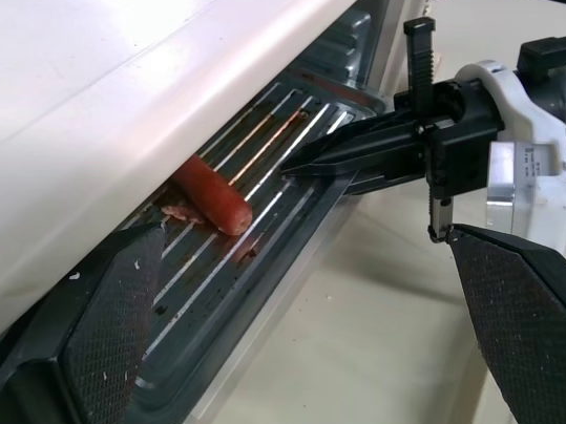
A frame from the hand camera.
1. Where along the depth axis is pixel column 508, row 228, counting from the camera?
Approximately 15.4 centimetres.
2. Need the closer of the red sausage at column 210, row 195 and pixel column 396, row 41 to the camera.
That's the red sausage at column 210, row 195.
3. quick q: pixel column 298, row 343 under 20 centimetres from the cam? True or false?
False.
